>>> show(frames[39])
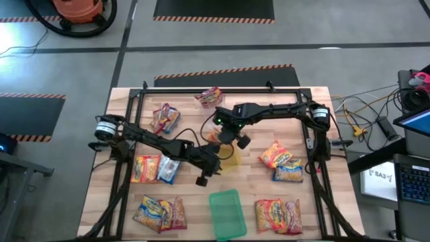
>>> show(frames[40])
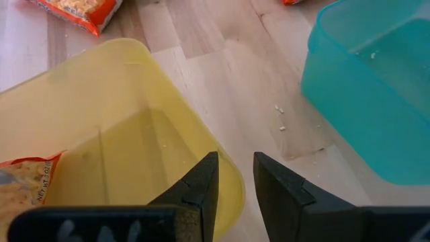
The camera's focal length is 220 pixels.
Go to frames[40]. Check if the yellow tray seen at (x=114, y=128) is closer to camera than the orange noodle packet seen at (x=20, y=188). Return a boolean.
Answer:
false
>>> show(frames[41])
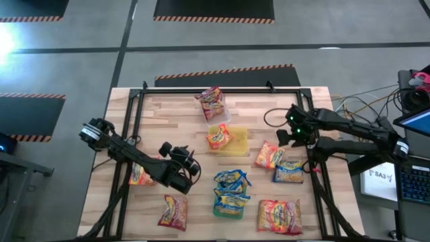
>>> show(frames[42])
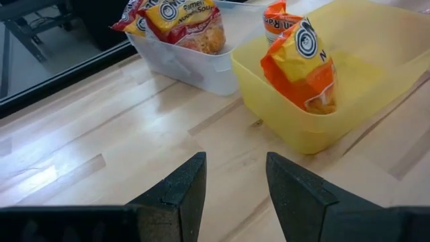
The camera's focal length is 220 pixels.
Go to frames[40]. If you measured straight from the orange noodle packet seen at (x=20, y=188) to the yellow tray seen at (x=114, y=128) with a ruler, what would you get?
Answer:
About 7.0 centimeters, straight-line.
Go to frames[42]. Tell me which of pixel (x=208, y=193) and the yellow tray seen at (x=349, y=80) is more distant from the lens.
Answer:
The yellow tray seen at (x=349, y=80), I'd say.
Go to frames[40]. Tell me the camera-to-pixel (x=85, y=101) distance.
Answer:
The depth is 17.2 centimeters.
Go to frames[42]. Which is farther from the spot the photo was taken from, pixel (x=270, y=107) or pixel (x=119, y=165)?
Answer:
Pixel (x=119, y=165) is the farther one.
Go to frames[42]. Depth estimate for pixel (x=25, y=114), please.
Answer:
Around 33.3 centimeters.
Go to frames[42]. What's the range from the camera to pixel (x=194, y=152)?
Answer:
It's 23.4 centimeters away.
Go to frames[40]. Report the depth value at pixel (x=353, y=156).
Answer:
Maybe 16.4 centimeters.
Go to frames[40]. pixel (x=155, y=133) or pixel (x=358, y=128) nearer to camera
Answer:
That would be pixel (x=358, y=128).
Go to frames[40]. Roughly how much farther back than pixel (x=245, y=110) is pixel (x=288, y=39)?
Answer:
Estimated 3.2 centimeters.
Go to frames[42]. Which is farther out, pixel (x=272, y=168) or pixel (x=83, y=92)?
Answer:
The more distant is pixel (x=83, y=92).
